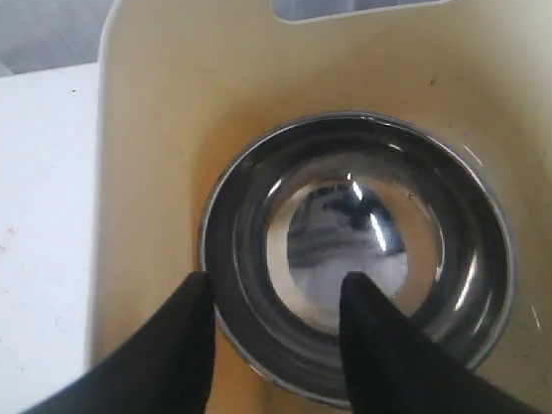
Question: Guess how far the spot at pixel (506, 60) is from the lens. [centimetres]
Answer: 21.3 cm

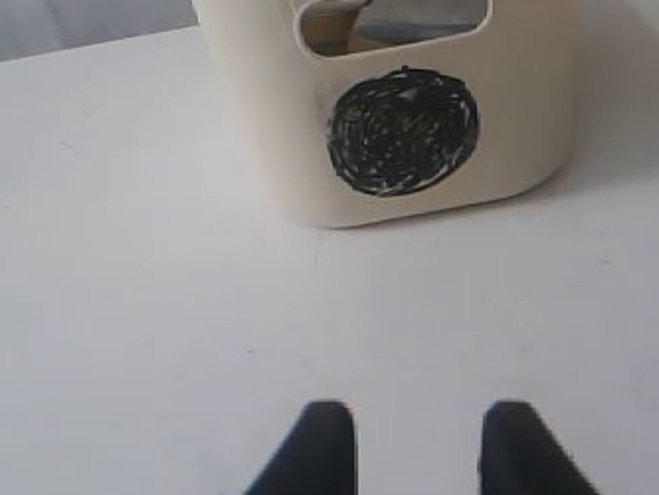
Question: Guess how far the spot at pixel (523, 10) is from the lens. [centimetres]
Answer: 40.0 cm

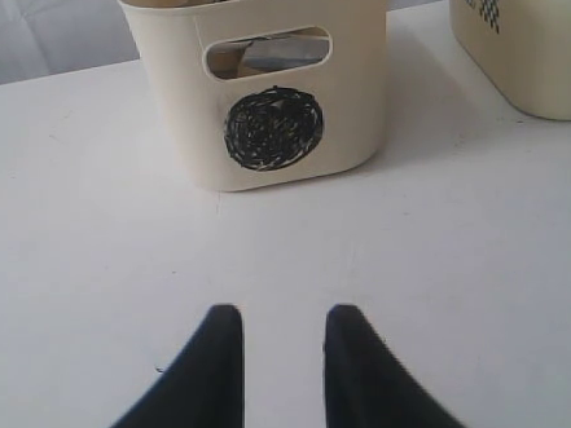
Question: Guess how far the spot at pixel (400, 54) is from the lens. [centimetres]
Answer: 62.6 cm

